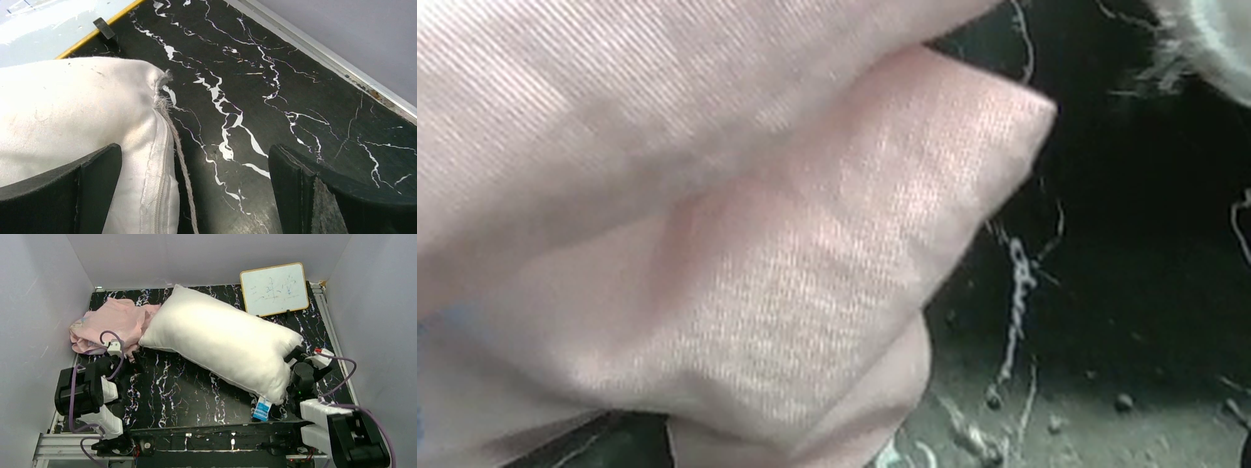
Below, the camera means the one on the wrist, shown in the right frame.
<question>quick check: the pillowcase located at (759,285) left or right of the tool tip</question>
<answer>left</answer>
